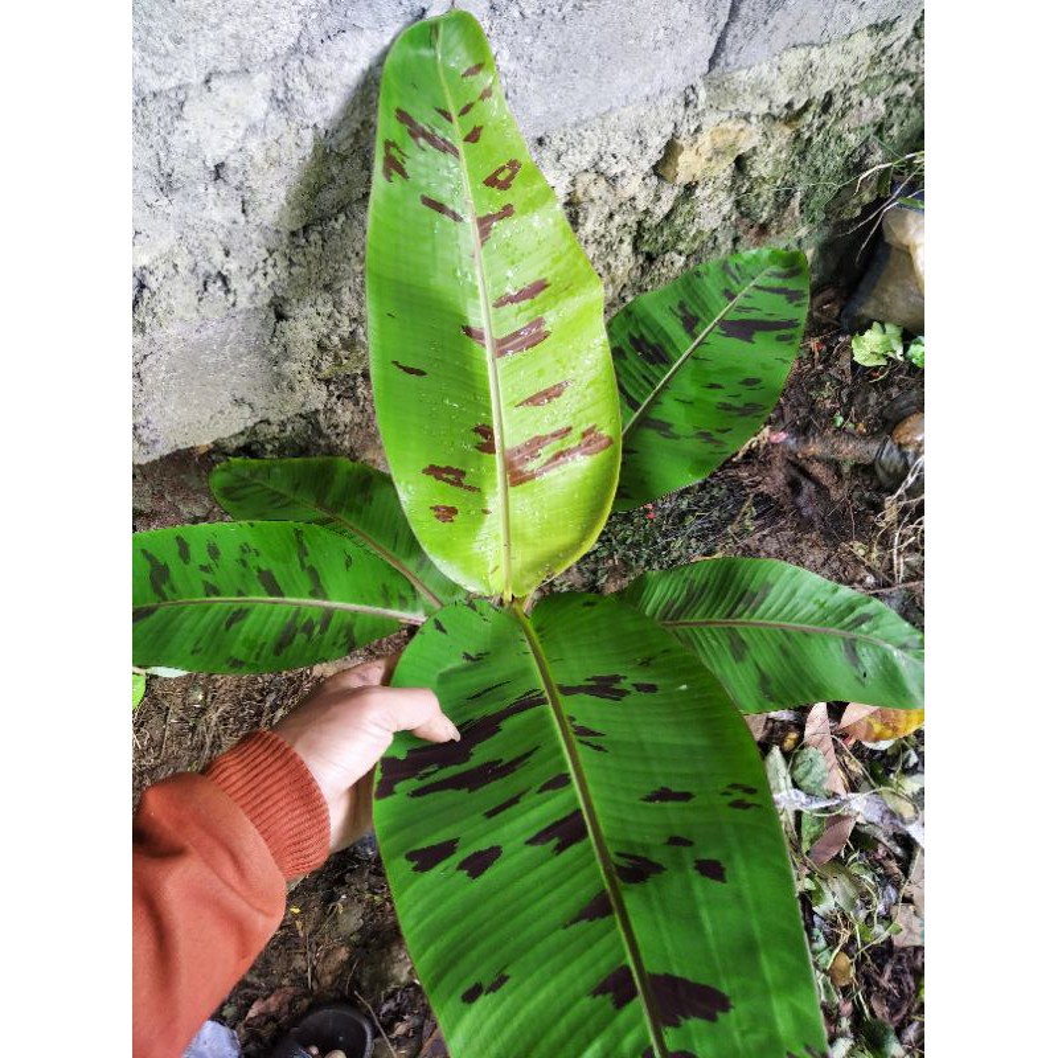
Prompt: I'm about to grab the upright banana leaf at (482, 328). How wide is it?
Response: 0.15 meters.

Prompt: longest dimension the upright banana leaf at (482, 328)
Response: 0.36 meters.

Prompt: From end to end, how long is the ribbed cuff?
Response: 0.08 meters.

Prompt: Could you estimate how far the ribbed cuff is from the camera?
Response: 0.54 meters.

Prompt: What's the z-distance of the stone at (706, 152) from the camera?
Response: 0.81 meters.

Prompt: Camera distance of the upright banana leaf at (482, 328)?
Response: 0.63 meters.

